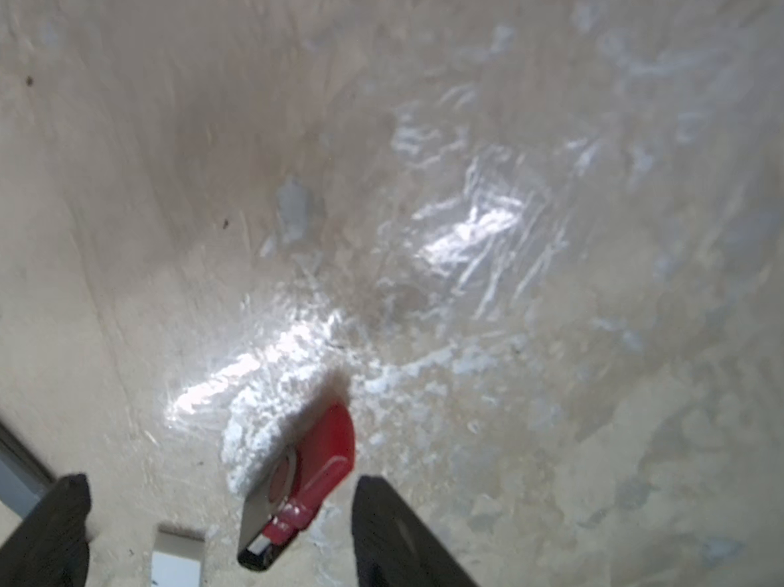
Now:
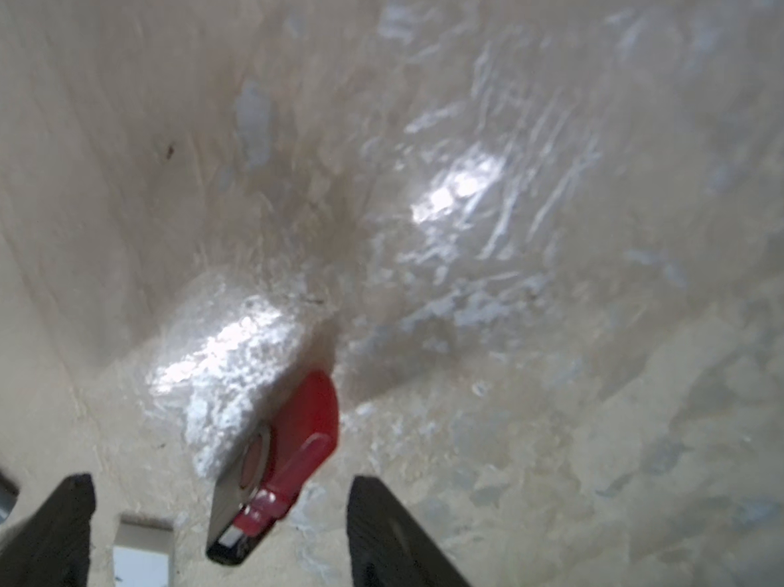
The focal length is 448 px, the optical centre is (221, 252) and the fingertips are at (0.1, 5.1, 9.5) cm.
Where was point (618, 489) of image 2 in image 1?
[597, 522]
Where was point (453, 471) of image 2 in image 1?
[453, 498]
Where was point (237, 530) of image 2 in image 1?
[265, 538]
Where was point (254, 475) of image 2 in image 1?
[282, 490]
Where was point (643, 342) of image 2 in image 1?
[610, 394]
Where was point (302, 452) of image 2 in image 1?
[323, 472]
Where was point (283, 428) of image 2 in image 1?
[307, 451]
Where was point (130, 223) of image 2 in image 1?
[189, 277]
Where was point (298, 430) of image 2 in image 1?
[320, 453]
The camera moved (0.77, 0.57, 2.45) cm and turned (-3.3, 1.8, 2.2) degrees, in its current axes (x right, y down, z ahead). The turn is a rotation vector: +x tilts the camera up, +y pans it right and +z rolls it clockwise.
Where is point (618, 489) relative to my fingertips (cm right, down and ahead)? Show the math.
In image 1: (597, 522)
Lens distortion: small
Corrected for the turn = (597, 522) rotated by (3.3, -1.8, -2.2) degrees = (572, 468)
Parallax in x = 572 - 618 = -46 px
Pixels from centre = 572 - 221 = 351 px
Depth = (focal length * move right - pixels from centre * move ahead) / parallax = (448 * 0.77 - 351 * 2.45) / (-46) = (344.96 - 859.95) / (-46) = -514.99 / (-46) = 11.2 cm
Right of the camera ≈ 10.0 cm
Down from the camera ≈ 5.6 cm
Offset = (right, down, depth) - fingertips = (10.0, 5.6, 11.2) - (0.1, 5.1, 9.5) = (9.9, 0.5, 1.7) cm
Between the fingers? no
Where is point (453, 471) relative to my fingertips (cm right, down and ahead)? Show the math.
In image 1: (453, 498)
Lens distortion: small, but non-square pixels can throw off triangulation
Depth ≈ 11.7 cm
Right of the camera ≈ 6.1 cm
Down from the camera ≈ 5.4 cm
Offset = (right, down, depth) - fingertips = (6.1, 5.4, 11.7) - (0.1, 5.1, 9.5) = (6.0, 0.3, 2.2) cm
Between the fingers? no
